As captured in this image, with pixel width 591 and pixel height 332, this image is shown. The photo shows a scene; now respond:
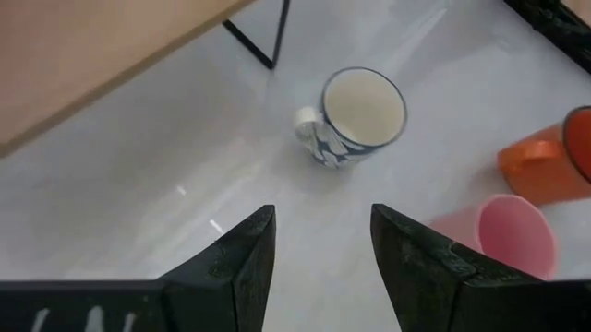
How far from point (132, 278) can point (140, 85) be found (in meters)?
0.22

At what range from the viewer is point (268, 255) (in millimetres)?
88

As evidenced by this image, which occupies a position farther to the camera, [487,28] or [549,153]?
[487,28]

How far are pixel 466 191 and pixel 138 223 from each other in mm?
405

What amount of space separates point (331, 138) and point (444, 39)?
13.18 inches

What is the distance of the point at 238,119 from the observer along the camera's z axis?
369 millimetres

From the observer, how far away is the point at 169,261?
0.31 meters

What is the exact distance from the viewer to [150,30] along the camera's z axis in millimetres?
215

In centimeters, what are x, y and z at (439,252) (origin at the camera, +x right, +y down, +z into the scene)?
(3.2, 1.9, 6.8)

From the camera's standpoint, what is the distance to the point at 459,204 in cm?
39.3

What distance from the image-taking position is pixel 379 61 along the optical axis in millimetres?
437

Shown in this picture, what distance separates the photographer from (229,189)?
341mm

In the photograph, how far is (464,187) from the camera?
0.40 metres

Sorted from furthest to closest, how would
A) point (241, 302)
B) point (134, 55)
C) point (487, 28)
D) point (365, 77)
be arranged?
point (487, 28), point (365, 77), point (134, 55), point (241, 302)

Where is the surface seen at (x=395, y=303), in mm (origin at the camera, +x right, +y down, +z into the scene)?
(28, 39, 86)

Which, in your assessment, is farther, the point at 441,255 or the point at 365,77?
the point at 365,77

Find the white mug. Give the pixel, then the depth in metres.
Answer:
(355,116), 0.279 metres

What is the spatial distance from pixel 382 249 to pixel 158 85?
1.166ft
